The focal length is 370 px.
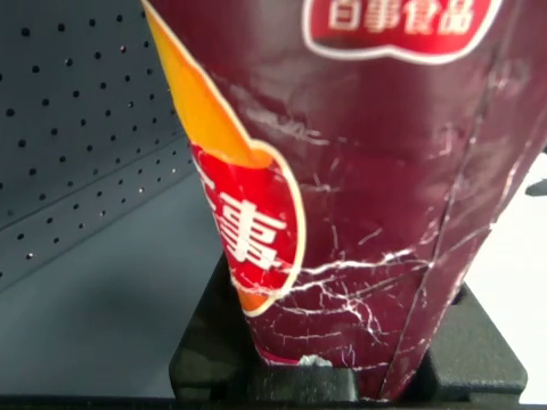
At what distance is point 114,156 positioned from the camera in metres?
0.376

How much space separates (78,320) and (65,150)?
14.2 cm

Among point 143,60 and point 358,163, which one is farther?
point 143,60

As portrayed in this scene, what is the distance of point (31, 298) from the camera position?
314 millimetres

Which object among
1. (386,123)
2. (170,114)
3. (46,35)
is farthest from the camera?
(170,114)

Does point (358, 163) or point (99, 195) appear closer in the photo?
point (358, 163)

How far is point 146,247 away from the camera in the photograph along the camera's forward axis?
375mm

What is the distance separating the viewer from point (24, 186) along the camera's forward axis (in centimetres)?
31.0

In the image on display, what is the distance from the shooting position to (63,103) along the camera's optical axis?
0.317 m

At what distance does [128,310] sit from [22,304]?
8.1 centimetres

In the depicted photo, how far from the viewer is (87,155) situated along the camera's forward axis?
0.350 metres

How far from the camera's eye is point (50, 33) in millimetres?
292

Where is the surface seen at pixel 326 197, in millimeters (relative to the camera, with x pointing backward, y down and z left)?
(-48, -1, -7)

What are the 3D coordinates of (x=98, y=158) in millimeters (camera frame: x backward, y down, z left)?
(-362, -43, 162)

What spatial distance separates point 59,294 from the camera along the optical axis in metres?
0.320

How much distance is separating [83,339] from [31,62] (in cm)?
21.0

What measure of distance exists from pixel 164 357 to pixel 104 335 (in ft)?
0.166

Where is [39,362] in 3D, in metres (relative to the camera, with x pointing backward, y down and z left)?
(-0.272, 0.111, 0.164)

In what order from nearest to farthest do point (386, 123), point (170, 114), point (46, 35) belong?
point (386, 123) → point (46, 35) → point (170, 114)

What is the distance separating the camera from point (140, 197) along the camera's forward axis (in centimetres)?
42.2

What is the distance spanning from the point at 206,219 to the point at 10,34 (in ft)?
0.743

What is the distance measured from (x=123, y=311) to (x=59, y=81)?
0.192 meters

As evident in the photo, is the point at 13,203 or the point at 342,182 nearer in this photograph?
the point at 342,182
